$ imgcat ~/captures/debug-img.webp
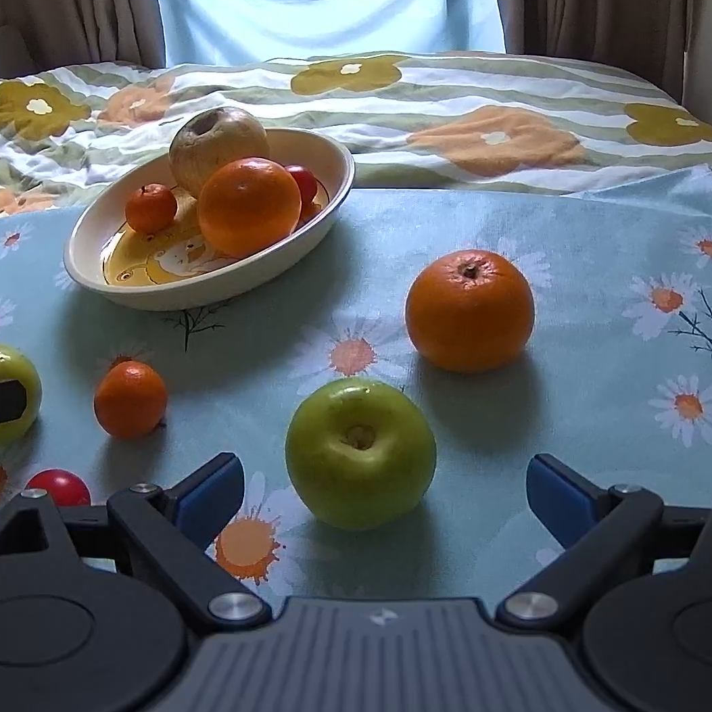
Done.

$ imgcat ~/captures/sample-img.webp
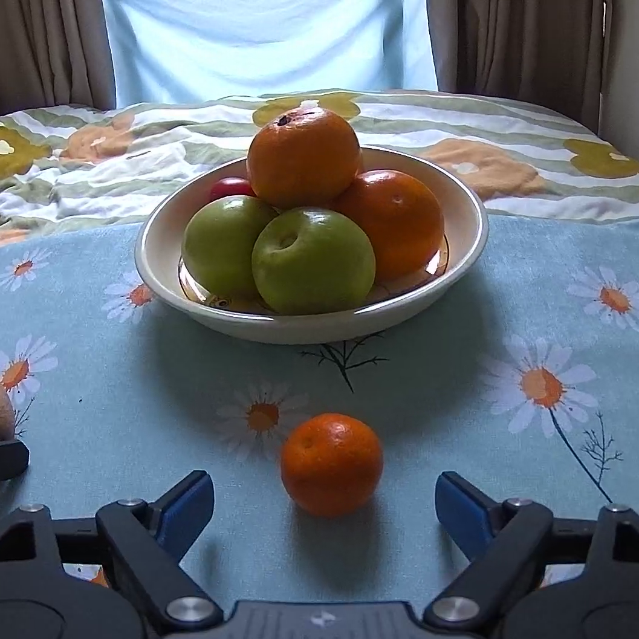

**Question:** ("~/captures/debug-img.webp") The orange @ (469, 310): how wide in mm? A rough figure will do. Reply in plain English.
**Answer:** Somewhere near 57 millimeters.

